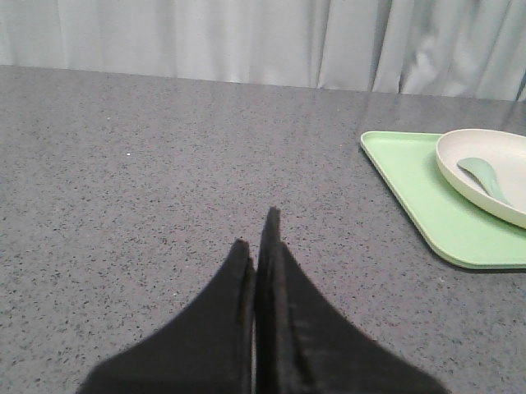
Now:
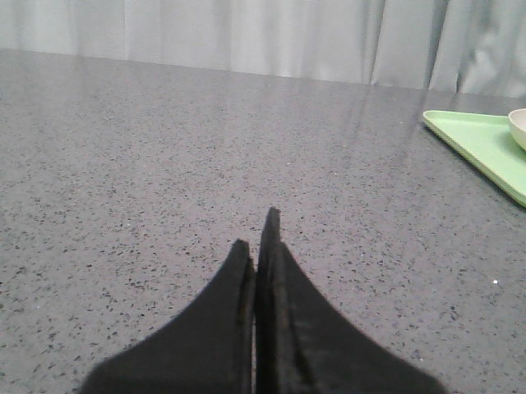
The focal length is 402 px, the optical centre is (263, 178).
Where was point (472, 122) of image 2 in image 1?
[406, 140]
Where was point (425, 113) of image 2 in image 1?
[362, 135]
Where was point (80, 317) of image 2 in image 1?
out of view
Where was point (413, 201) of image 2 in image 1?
[341, 256]
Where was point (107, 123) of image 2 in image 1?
[47, 172]
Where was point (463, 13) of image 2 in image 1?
[405, 18]
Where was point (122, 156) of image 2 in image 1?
[63, 222]
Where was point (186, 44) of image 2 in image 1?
[128, 50]
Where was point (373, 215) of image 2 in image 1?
hidden
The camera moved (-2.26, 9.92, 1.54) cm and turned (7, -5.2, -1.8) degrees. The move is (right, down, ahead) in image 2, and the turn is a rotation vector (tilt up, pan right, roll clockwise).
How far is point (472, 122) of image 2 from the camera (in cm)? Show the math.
Match in image 1: (406, 140)
Lens distortion: small
Corrected for the turn = (406, 140) rotated by (-7, 5.2, 1.8) degrees = (448, 194)
Disparity in y = 194 - 122 = 72 px
Pixels from centre = 194 - 178 = 16 px
Depth = (focal length * move down - pixels from centre * move ahead) / disparity = (402 * 9.92 - 16 * 1.54) / 72 = (3987.84 - 24.64) / 72 = 3963.2 / 72 = 55.0 cm
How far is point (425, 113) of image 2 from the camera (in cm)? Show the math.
Match in image 1: (362, 135)
Lens distortion: small
Corrected for the turn = (362, 135) rotated by (-7, 5.2, 1.8) degrees = (402, 188)
Disparity in y = 188 - 113 = 75 px
Pixels from centre = 188 - 178 = 10 px
Depth = (focal length * move down - pixels from centre * move ahead) / disparity = (402 * 9.92 - 10 * 1.54) / 75 = (3987.84 - 15.4) / 75 = 3972.44 / 75 = 53.0 cm
